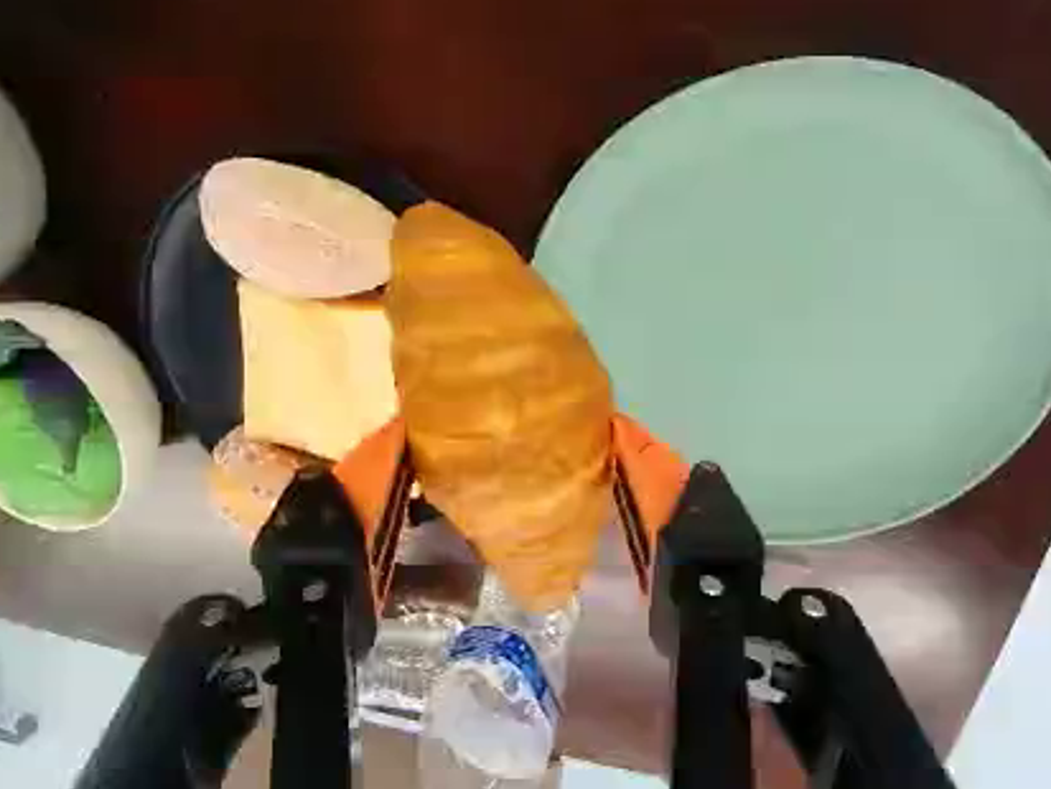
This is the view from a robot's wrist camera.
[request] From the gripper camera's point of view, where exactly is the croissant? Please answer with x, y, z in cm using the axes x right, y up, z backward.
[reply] (-0.3, -0.9, -16.5)
